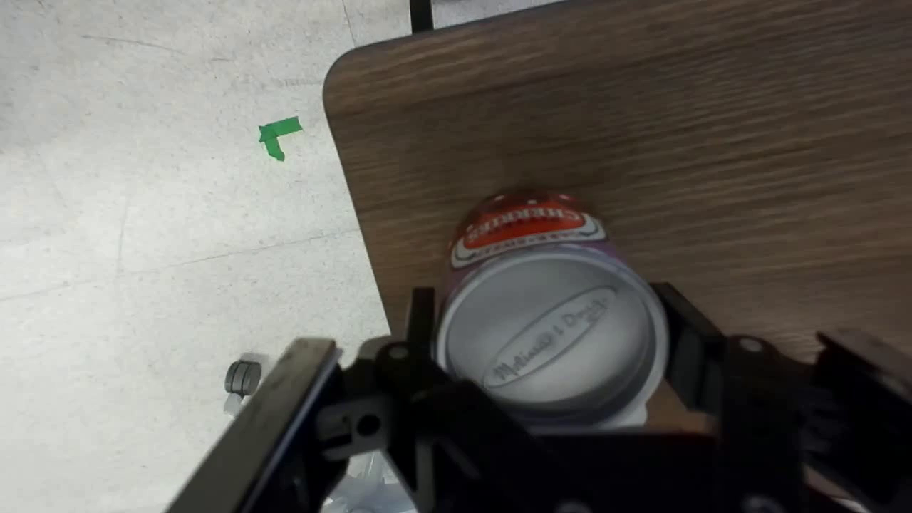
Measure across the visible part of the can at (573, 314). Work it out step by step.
Real size ~ 6.0 cm
Endpoints: (445, 293), (668, 330)
Size in pixels = sqrt((668 - 445)**2 + (330 - 293)**2) = 226 px
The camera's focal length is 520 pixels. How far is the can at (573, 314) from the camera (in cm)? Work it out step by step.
Depth = focal length * real size / size in pixels = 520 * 6.0 / 226 = 13.8 cm
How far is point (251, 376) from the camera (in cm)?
109.6
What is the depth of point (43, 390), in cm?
116.9
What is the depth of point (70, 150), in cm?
92.1
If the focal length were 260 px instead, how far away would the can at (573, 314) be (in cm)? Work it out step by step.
Depth = focal length * real size / size in pixels = 260 * 6.0 / 226 = 6.9 cm
